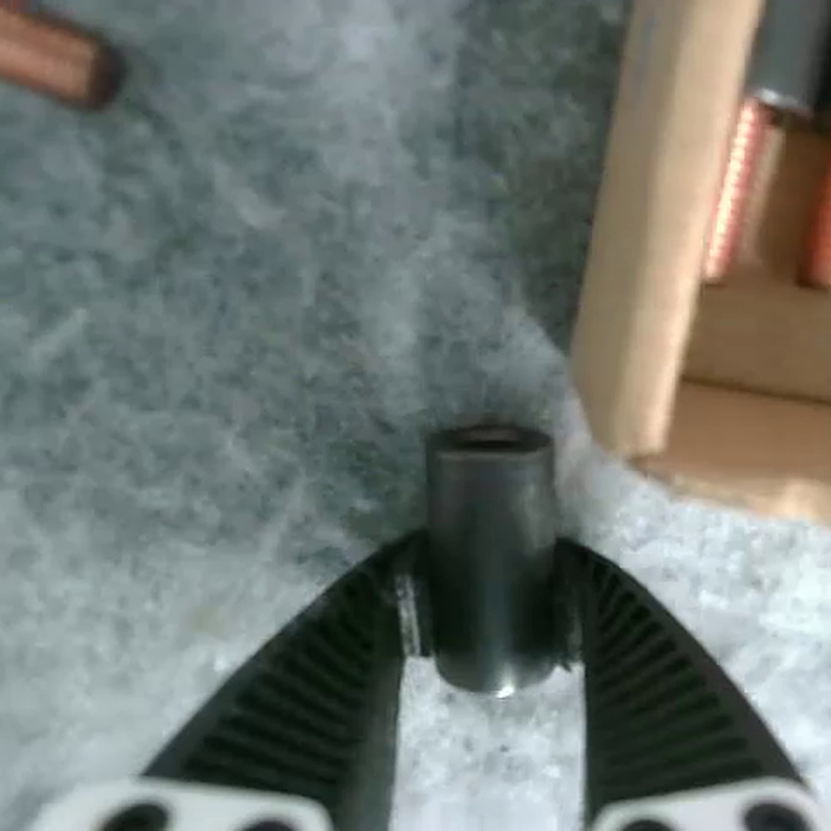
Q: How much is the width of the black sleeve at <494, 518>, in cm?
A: 1.9 cm
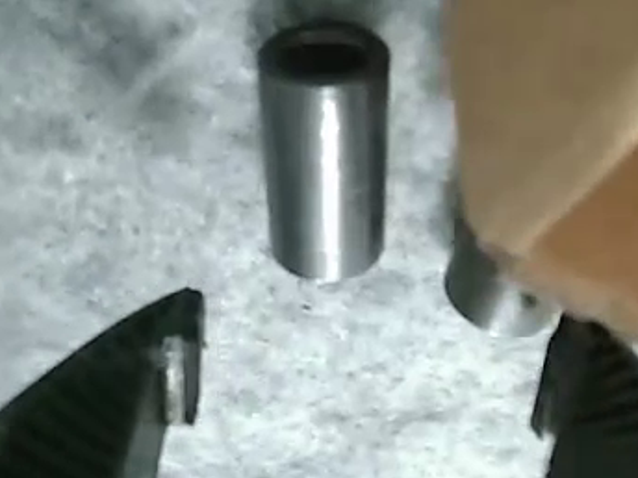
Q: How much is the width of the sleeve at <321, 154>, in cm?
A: 1.8 cm
